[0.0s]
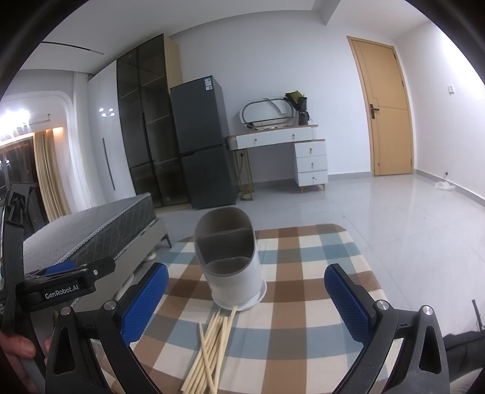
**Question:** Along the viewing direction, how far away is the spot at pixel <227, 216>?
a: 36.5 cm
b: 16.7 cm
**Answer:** a

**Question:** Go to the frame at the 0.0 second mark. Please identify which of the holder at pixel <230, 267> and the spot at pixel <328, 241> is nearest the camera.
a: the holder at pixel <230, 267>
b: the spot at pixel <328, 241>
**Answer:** a

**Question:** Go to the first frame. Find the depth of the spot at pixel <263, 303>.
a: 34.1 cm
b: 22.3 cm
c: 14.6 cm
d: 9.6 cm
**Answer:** a

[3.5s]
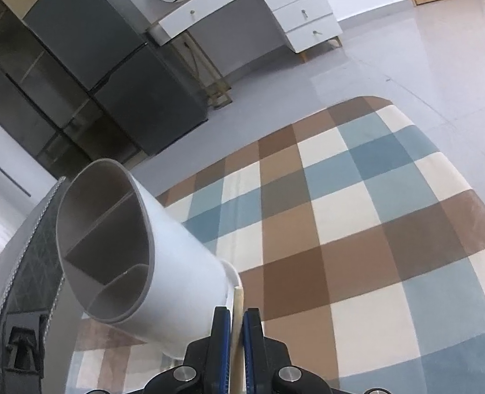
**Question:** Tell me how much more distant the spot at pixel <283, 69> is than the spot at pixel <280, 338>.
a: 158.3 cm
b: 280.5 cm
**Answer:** a

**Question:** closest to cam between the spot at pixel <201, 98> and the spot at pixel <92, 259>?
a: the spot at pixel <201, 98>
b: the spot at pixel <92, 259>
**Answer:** b

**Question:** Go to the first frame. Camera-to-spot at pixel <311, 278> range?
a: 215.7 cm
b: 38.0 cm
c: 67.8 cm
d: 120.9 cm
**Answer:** b

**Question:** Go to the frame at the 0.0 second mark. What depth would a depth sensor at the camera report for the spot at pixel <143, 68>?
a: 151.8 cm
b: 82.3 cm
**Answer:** a

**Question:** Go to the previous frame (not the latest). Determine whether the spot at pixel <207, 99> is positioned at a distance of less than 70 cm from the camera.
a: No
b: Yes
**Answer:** a

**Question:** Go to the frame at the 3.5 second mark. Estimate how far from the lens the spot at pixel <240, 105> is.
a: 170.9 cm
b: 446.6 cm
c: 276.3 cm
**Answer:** a

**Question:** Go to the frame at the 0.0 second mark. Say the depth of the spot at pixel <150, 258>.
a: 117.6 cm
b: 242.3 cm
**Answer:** a

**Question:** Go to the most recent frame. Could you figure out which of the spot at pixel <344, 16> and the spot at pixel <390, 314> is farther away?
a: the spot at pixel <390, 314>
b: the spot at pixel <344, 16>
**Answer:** b

